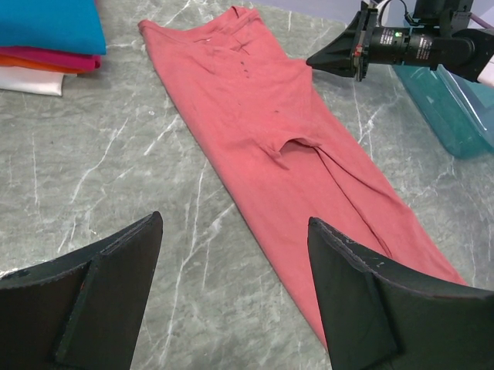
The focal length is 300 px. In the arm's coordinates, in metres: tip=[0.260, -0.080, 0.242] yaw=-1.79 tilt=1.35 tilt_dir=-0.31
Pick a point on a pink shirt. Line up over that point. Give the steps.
Pink shirt: pixel (309, 162)
Where the gripper would land: (166, 283)
Offset right in the image ≈ 0.200 m
Offset up in the image ≈ 0.198 m
Image right, in the arm's axes = (cos(yaw), sin(yaw)) = (cos(-1.79), sin(-1.79)) = (-0.217, -0.976)
Image up, in the arm's axes = (-sin(yaw), cos(yaw)) = (0.976, -0.217)
Move = offset right · image right + offset up · image up = 0.200 · (-0.217, -0.976) + 0.198 · (0.976, -0.217) = (0.150, -0.238) m
Target = tip + move = (0.260, -0.080) + (0.150, -0.238) = (0.410, -0.318) m
Distance to move = √(0.150² + (-0.238)²) = 0.281 m
Lined up before the move (within 0.02 m)? 0.281 ≥ 0.02, so no
